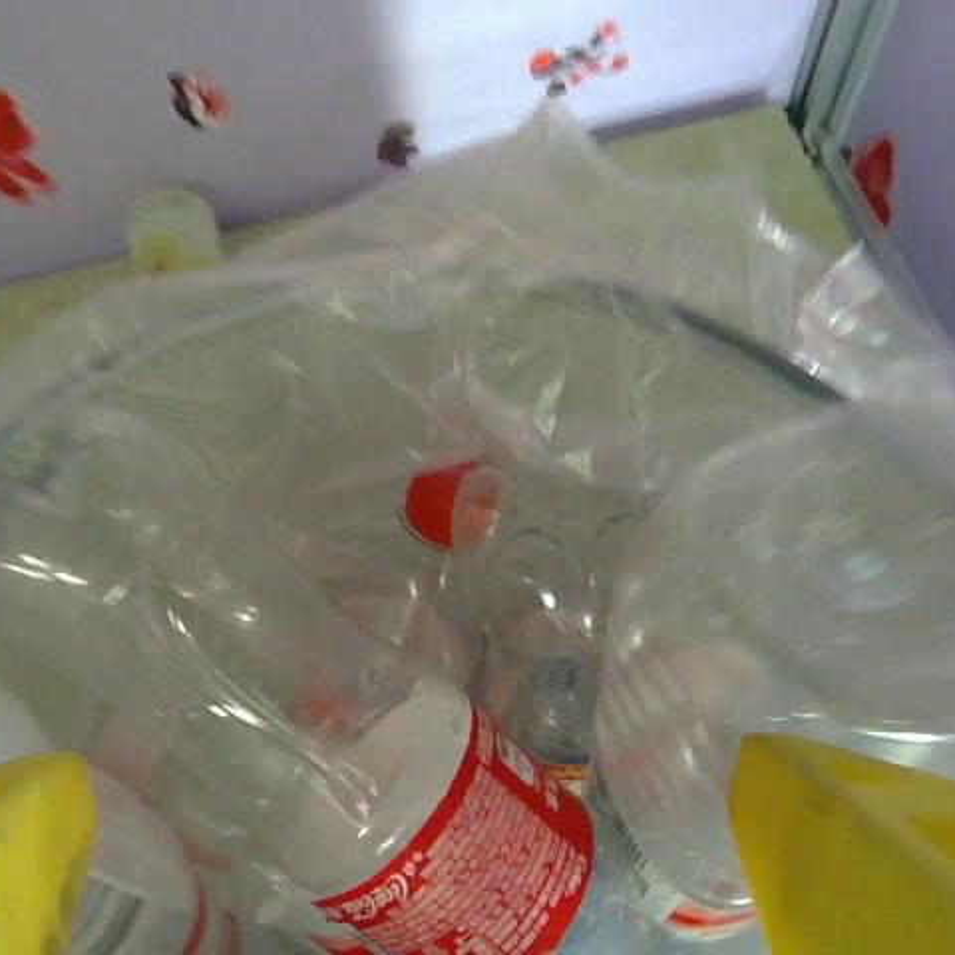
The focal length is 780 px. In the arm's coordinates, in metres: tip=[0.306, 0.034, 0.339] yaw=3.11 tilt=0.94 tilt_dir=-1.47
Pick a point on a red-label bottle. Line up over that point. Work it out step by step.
Red-label bottle: pixel (454, 832)
Spot straight below the gripper: (487, 833)
Offset right in the image ≈ -0.007 m
Offset up in the image ≈ 0.000 m
Image right, in the arm's axes = (cos(yaw), sin(yaw)) = (cos(3.11), sin(3.11)) = (-1.000, 0.032)
Image up, in the arm's axes = (-sin(yaw), cos(yaw)) = (-0.032, -1.000)
Move = offset right * image right + offset up * image up = -0.007 * (-1.000, 0.032) + 0.000 * (-0.032, -1.000) = (0.007, 0.000) m
New position = tip + move = (0.306, 0.034) + (0.007, 0.000) = (0.313, 0.034) m
Length of the move = sqrt(0.007^2 + 0.000^2) = 0.007 m
Lined up to begin with (within 0.02 m)? 0.007 < 0.02, so yes
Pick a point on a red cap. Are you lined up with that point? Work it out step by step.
Red cap: pixel (442, 506)
Spot straight below the gripper: (487, 833)
Offset right in the image ≈ -0.008 m
Offset up in the image ≈ 0.090 m
Image right, in the arm's axes = (cos(yaw), sin(yaw)) = (cos(3.11), sin(3.11)) = (-1.000, 0.032)
Image up, in the arm's axes = (-sin(yaw), cos(yaw)) = (-0.032, -1.000)
Move = offset right * image right + offset up * image up = -0.008 * (-1.000, 0.032) + 0.090 * (-0.032, -1.000) = (0.005, -0.090) m
New position = tip + move = (0.306, 0.034) + (0.005, -0.090) = (0.311, -0.056) m
Length of the move = sqrt(0.005^2 + (-0.090)^2) = 0.090 m
Lined up (within 0.02 m)? 0.090 >= 0.02, so no
